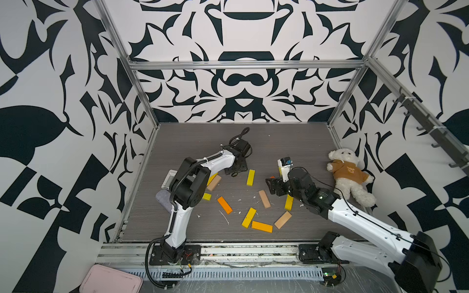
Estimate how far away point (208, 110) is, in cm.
120.0
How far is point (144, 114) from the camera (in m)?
1.151
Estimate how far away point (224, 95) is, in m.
1.117
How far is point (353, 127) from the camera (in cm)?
106.5
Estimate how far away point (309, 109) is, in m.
1.200
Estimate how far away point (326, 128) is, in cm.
124.1
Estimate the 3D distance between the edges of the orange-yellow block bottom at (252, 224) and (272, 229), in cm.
9.3
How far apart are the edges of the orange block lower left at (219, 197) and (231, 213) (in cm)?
9.5
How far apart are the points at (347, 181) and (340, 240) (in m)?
0.341
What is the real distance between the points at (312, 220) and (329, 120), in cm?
71.5
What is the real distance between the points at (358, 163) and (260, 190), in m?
0.545
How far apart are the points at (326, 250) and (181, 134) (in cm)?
98.2
